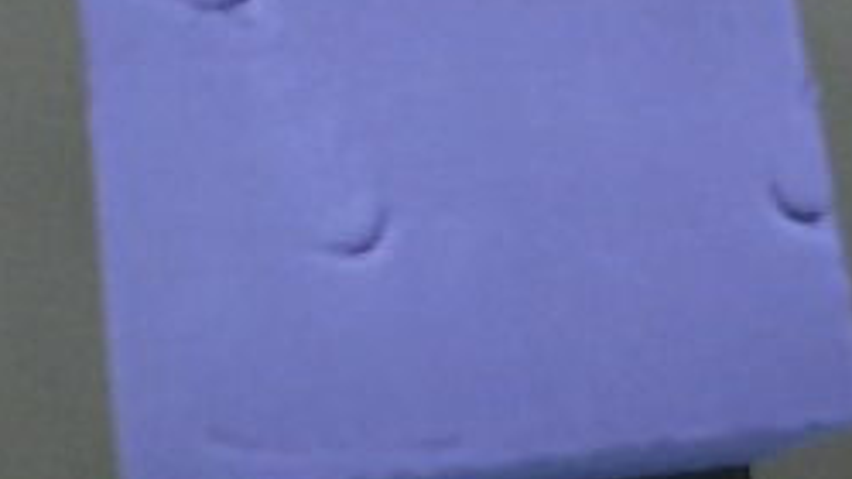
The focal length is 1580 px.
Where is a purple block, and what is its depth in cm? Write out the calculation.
Position in the image: (463, 183)
Edge pixels: (98, 182), (812, 99)
Apparent size = √((812 − 98)² + (182 − 99)²) = 719 px
Actual size ≈ 5.9 cm
Depth = focal length × actual size ÷ apparent size = 1580 × 5.9 ÷ 719 = 13.0 cm
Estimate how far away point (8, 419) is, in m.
0.19
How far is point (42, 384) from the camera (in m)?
0.19
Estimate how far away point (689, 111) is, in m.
0.13
